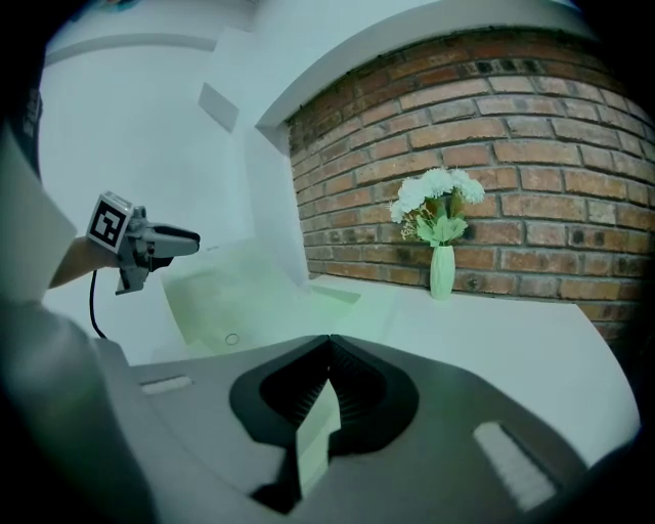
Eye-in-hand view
true distance the spot at pixel (313, 292) to the spot at pixel (390, 187): 14.0 inches.
foreground pick, the spot at pixel (284, 151) vs the spot at pixel (387, 158): The spot at pixel (387, 158).
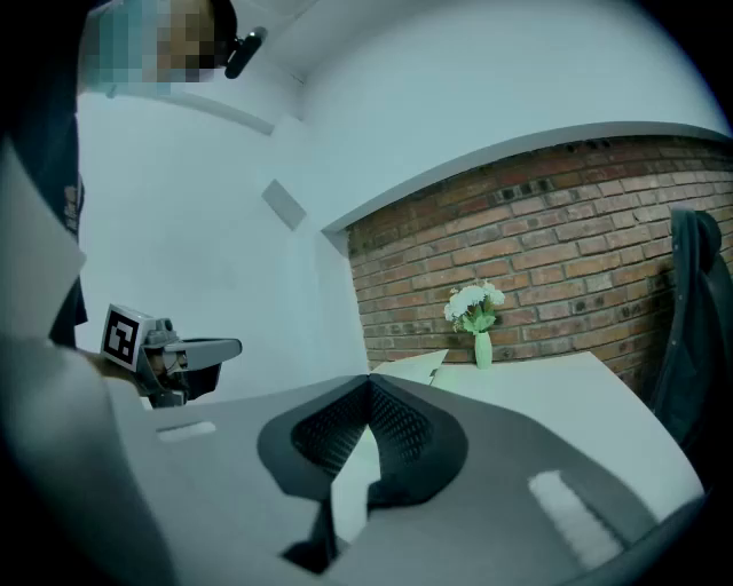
true distance the spot at pixel (233, 327) to the spot at pixel (389, 251): 27.6 inches.
foreground pick, the spot at pixel (233, 327) vs the spot at pixel (239, 173): The spot at pixel (233, 327).
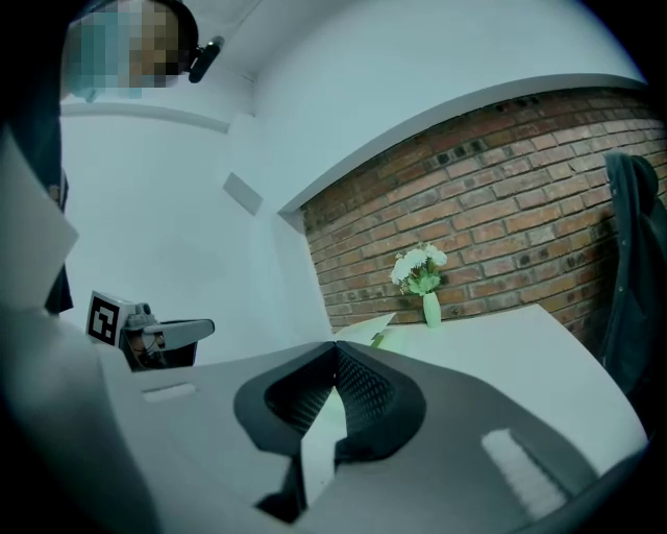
true distance the spot at pixel (320, 330) to the spot at pixel (475, 289): 27.9 inches.
foreground pick, the spot at pixel (461, 209) vs the spot at pixel (320, 330): The spot at pixel (461, 209).
